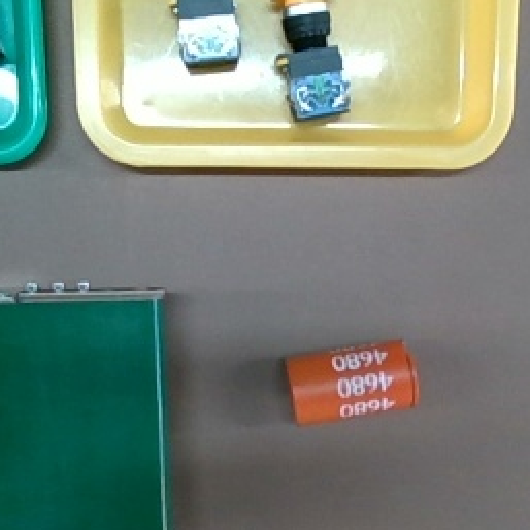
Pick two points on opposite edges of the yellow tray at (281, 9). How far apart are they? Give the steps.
Physical size ≈ 26.5 cm
Edge pixels: (75, 9), (516, 9)
Size in the image = 516 - 75 = 441 px
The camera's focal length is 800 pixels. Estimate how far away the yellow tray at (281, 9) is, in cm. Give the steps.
Distance = focal length × physical size / size in the image = 800 × 26.5 / 441 = 48.1 cm
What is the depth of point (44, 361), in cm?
45.5
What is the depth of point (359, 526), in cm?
56.4
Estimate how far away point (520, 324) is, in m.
0.547
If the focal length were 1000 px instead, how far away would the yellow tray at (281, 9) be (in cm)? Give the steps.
Distance = focal length × physical size / size in the image = 1000 × 26.5 / 441 = 60.1 cm
